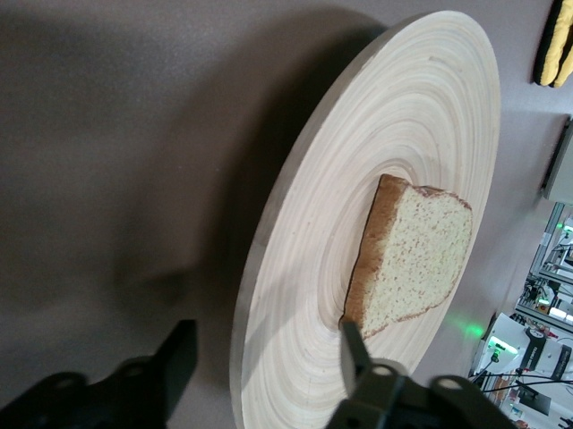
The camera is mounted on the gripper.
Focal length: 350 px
Q1. Quick one: point [280, 162] nearer the lens than point [60, 303]? (yes/no)
A1. No

Q2. What's the 3D distance point [458, 177] to point [280, 162]? Reply in plain English.
A2. Around 20.0 cm.

Q3. Depth difference? point [458, 177] vs. point [130, 306]. Reply in plain English.
A3. About 16.6 cm further away.

Q4. For my depth test, please say which of point [252, 330] and point [312, 314] is the farther object. Reply in plain English.
A4. Point [312, 314] is further.

